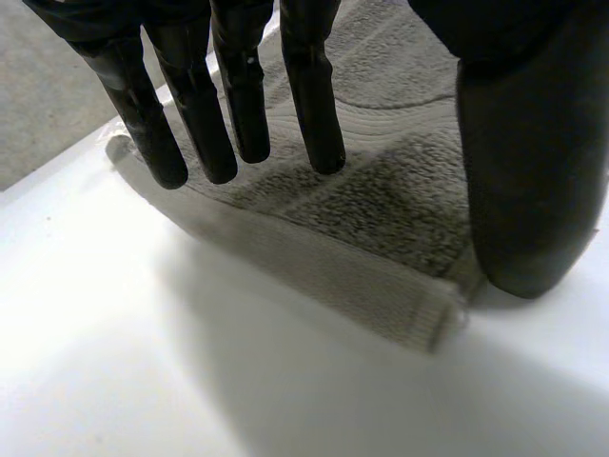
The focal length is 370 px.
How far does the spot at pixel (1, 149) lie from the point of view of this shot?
53.4cm
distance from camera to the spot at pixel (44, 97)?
54.8cm
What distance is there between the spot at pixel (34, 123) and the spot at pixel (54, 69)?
8.6cm
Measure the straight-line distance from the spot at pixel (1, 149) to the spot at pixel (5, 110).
5.6cm
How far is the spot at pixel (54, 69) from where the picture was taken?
54.7cm
